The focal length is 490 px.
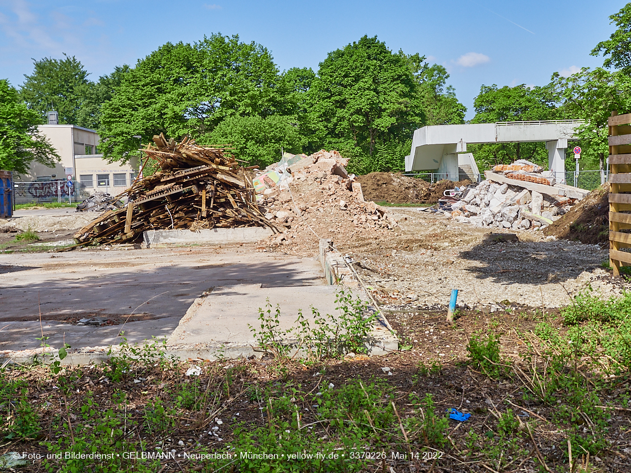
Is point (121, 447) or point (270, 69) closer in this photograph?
point (121, 447)

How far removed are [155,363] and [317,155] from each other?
17.4 metres

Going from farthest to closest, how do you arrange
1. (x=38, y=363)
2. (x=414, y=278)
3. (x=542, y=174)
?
(x=542, y=174) > (x=414, y=278) > (x=38, y=363)

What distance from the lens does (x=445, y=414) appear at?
11.2 ft

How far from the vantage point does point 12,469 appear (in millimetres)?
2932

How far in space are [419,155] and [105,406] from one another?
1496 inches

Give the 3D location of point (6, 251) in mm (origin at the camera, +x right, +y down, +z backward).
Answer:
(-9375, 454, -14938)

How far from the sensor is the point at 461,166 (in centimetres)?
4147

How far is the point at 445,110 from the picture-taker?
56000 millimetres

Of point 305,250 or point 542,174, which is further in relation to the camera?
point 542,174

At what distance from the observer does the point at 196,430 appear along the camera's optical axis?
335 cm

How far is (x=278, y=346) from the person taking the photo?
448 centimetres

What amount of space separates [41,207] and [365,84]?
29511 millimetres

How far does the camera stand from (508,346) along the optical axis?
4719 millimetres

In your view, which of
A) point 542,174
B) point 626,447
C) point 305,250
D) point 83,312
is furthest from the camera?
point 542,174

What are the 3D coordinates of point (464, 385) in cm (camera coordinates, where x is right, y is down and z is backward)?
(118, 118, -388)

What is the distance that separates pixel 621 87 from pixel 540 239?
1208 centimetres

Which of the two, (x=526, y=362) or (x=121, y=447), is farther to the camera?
(x=526, y=362)

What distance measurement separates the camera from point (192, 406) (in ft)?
11.9

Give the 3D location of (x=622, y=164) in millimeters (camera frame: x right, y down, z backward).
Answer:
(4360, -1030, -6984)

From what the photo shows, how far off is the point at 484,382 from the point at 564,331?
1695 millimetres

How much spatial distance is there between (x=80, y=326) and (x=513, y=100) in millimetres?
54605

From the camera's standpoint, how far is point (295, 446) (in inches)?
109
